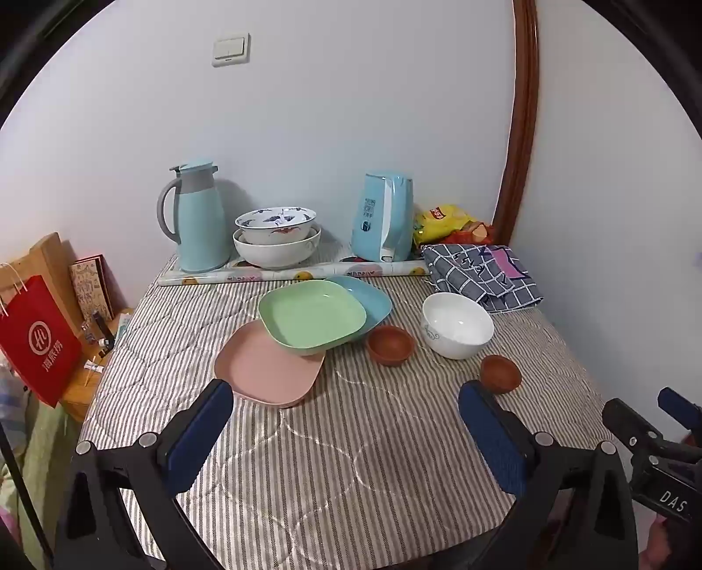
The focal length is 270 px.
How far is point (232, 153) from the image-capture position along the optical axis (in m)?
0.529

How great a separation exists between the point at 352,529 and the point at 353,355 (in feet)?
0.808

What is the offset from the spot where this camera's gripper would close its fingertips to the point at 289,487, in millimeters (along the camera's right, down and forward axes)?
(-60, 159, 104)

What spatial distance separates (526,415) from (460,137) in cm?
69.0

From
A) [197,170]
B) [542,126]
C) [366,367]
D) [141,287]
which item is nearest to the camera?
[366,367]

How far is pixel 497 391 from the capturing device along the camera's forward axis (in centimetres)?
33.5

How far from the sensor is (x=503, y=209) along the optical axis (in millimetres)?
709

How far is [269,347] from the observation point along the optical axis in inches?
15.18

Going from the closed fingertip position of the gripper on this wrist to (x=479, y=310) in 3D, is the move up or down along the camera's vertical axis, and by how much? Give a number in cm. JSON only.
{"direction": "up", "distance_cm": 2.6}

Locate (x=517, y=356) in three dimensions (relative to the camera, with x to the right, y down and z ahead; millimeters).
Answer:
(303, 92, 405)

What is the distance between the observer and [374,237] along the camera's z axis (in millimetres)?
572

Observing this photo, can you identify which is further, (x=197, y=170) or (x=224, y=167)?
(x=224, y=167)

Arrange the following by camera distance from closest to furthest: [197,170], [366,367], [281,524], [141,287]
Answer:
[281,524]
[366,367]
[197,170]
[141,287]

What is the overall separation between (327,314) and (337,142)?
43.6 centimetres

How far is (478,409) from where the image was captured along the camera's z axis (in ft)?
0.302

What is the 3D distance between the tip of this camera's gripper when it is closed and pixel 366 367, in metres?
0.256

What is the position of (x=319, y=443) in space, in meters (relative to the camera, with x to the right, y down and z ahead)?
(-0.031, 0.160, 0.281)

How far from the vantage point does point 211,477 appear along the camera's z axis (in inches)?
8.93

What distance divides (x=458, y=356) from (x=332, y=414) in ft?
0.654

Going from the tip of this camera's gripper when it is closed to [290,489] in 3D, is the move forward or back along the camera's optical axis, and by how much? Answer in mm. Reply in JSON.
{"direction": "forward", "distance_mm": 102}

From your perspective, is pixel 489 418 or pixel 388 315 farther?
pixel 388 315

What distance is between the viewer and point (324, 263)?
0.578 m

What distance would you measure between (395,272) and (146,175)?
679 millimetres

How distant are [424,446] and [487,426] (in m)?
0.238

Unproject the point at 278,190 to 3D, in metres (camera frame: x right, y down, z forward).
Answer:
(-0.168, -0.283, 0.609)

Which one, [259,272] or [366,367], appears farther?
[259,272]

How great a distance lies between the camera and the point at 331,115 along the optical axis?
522 millimetres
